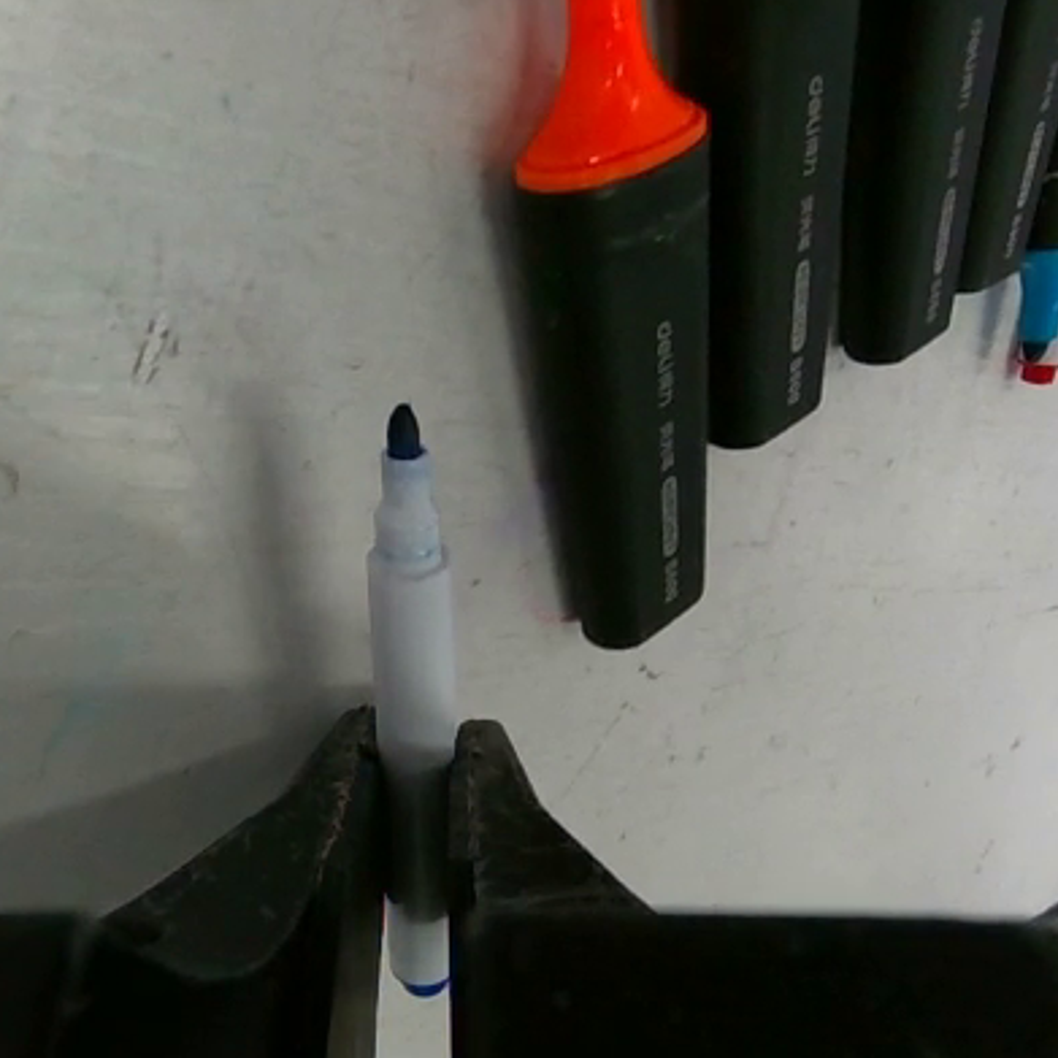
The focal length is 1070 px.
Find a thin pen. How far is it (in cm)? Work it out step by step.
Location: (412, 672)
Edges: (373, 702), (457, 698)
Apparent size = sqrt((457 - 373)**2 + (702 - 698)**2) = 84 px
Real size ~ 1.0 cm
Distance = focal length * real size / apparent size = 1070 * 1.0 / 84 = 12.7 cm
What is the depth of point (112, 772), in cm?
12.7
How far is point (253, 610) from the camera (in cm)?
13.1
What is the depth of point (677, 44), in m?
0.136
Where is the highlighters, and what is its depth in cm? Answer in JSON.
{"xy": [783, 207], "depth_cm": 14.4}
